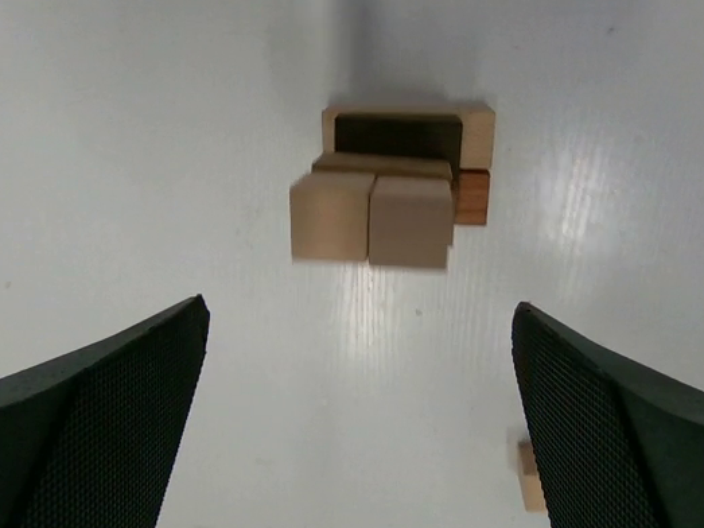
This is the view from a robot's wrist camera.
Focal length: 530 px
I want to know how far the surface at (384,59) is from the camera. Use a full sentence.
The depth of the surface at (384,59) is 27.0 centimeters.
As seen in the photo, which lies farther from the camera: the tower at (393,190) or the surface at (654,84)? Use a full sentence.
Seen from the camera, of the tower at (393,190) and the surface at (654,84) the further one is the surface at (654,84).
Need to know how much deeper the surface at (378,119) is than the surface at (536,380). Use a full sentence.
The depth gap between the surface at (536,380) and the farther surface at (378,119) is 11.8 centimeters.
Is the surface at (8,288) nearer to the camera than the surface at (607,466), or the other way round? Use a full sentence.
Looking at the surface at (607,466) and the surface at (8,288), what sits nearer the lens is the surface at (607,466).
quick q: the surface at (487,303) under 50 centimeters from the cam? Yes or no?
yes
